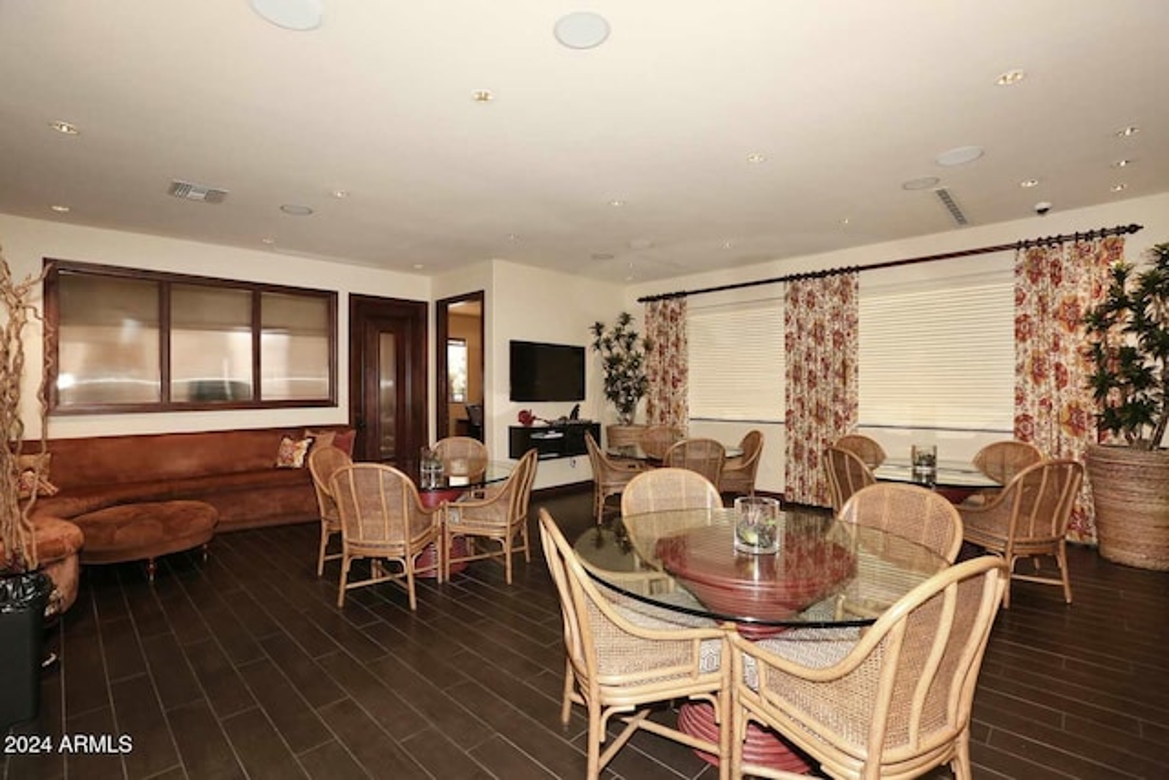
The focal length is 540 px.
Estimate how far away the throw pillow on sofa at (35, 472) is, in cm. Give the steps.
Edge pixels: (38, 452), (38, 497)
Real span ≈ 32.4 cm
Span in the image = 497 − 452 = 45 px
Distance from the camera = focal length × real span / span in the image = 540 × 32.4 / 45 = 388.8 cm
